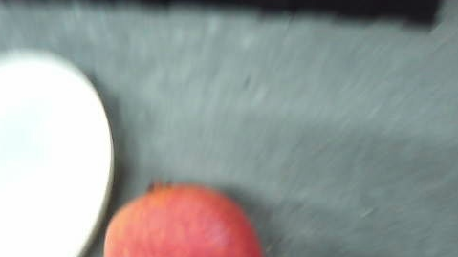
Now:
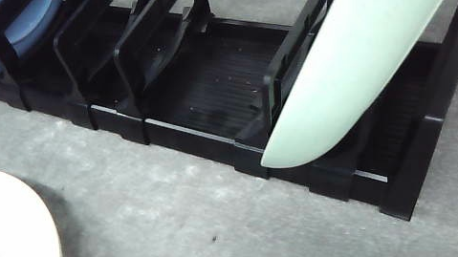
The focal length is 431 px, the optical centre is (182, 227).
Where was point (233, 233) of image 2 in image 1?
[265, 74]
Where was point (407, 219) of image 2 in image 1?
[432, 26]
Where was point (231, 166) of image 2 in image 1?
[255, 11]
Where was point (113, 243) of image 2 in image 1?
[151, 106]
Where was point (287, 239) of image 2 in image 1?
[317, 68]
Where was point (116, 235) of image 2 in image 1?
[152, 99]
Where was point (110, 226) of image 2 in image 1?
[146, 92]
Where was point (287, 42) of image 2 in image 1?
out of view
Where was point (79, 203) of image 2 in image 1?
[112, 78]
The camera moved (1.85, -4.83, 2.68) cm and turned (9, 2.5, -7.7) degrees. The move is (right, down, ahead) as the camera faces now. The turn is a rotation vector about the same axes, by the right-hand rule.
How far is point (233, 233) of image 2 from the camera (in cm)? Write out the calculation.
Match in image 1: (265, 74)
Lens distortion: small
Without the rotation = (265, 74) rotated by (-9, -2.5, 7.7) degrees = (257, 158)
Disparity in y = 158 - 233 = -75 px
Pixels from centre = 158 - 227 = -69 px
Depth = (focal length * move down - pixels from centre * move ahead) / disparity = (431 * (-4.83) - (-69) * 2.68) / (-75) = (-2081.73 - (-184.92)) / (-75) = -1896.81 / (-75) = 25.3 cm
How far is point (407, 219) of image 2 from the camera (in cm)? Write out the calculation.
Match in image 1: (432, 26)
Lens distortion: small
Without the rotation = (432, 26) rotated by (-9, -2.5, 7.7) degrees = (414, 138)
Disparity in y = 138 - 219 = -81 px
Pixels from centre = 138 - 227 = -89 px
Depth = (focal length * move down - pixels from centre * move ahead) / disparity = (431 * (-4.83) - (-89) * 2.68) / (-81) = (-2081.73 - (-238.52)) / (-81) = -1843.21 / (-81) = 22.8 cm
